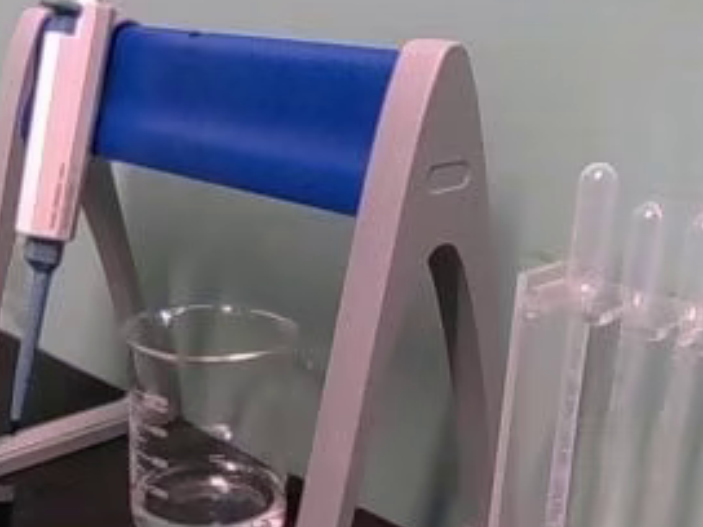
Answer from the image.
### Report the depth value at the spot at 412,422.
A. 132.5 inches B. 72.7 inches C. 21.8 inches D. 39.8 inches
C. 21.8 inches

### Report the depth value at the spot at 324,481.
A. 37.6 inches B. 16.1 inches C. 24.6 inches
B. 16.1 inches

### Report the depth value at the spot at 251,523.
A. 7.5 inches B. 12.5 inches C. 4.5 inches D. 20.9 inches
D. 20.9 inches

